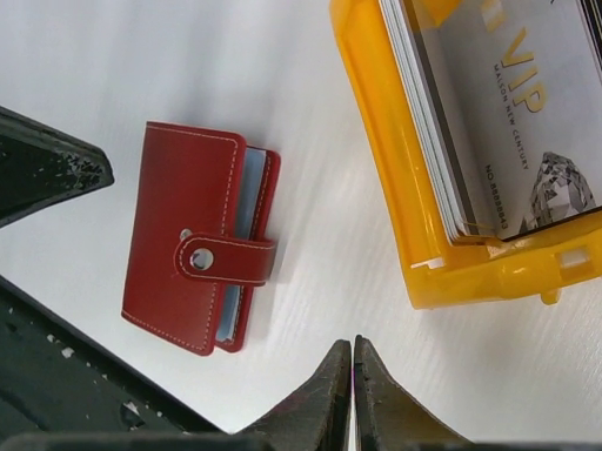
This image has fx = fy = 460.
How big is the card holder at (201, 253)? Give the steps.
Real size ≈ 10.3 cm
Edge pixels: (189, 348), (217, 132)
Size in the image = √((217 − 189)² + (348 − 132)²) = 218 px
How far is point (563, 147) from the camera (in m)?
0.14
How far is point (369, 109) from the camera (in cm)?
16.6
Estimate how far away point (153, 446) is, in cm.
3.3
